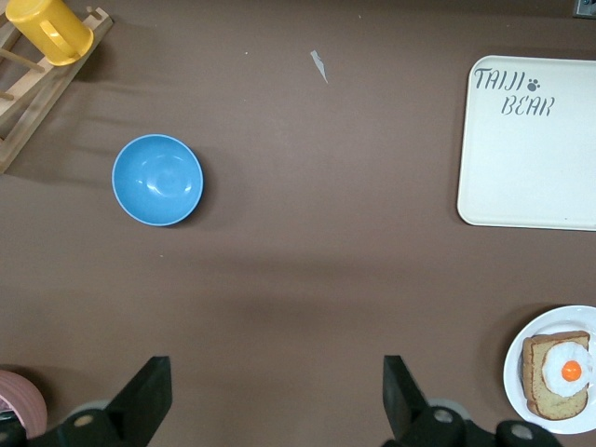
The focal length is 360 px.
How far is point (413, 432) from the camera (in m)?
0.097
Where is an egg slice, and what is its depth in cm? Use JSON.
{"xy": [568, 367], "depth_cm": 57.2}
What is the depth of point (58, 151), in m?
0.576
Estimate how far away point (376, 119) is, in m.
0.570
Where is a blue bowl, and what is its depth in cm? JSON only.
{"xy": [155, 172], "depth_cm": 56.5}
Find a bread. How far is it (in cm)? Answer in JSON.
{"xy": [553, 407], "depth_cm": 57.9}
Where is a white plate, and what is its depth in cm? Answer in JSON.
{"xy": [570, 317], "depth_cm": 58.2}
